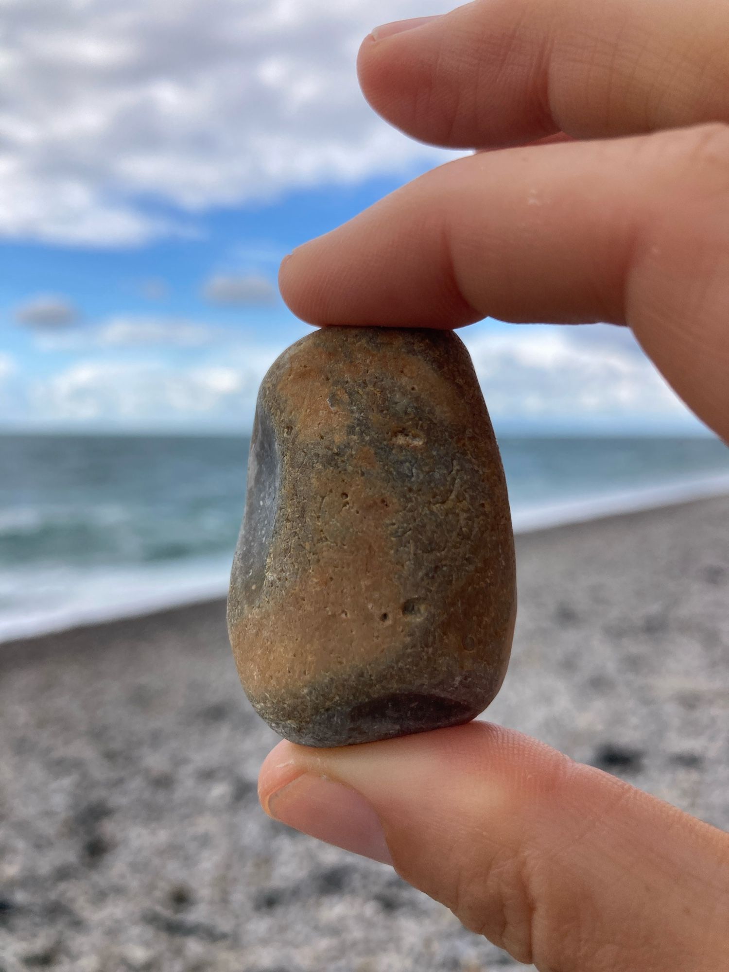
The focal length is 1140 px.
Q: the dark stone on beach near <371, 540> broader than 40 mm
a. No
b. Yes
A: a
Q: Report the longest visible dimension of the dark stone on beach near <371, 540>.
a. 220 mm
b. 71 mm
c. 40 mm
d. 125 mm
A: c
